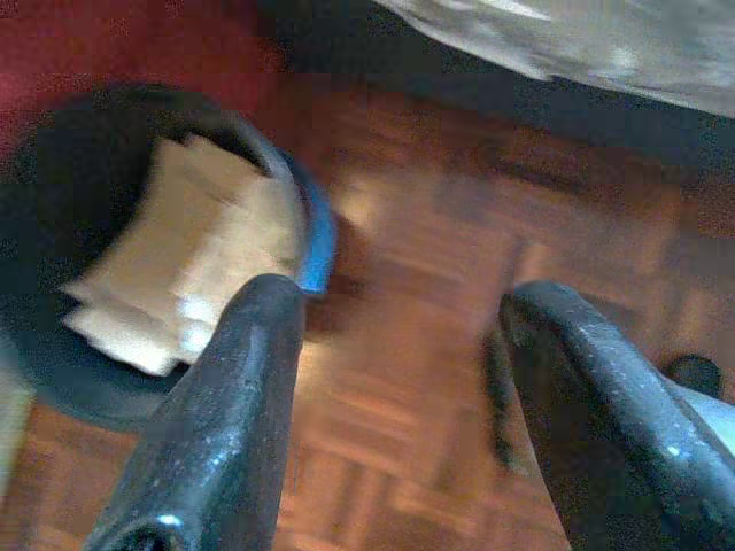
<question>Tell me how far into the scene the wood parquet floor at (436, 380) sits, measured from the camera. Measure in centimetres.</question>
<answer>It's 64.5 centimetres away.</answer>
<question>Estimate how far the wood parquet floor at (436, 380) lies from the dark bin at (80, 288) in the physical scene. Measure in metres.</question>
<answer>Just about 0.445 metres.</answer>
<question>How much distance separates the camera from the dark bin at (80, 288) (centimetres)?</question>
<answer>45.5 centimetres, roughly.</answer>
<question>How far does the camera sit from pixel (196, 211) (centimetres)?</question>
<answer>That's 50.0 centimetres.</answer>
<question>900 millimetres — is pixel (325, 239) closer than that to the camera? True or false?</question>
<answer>True.</answer>
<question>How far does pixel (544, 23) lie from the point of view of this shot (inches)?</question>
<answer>Close to 15.9 inches.</answer>
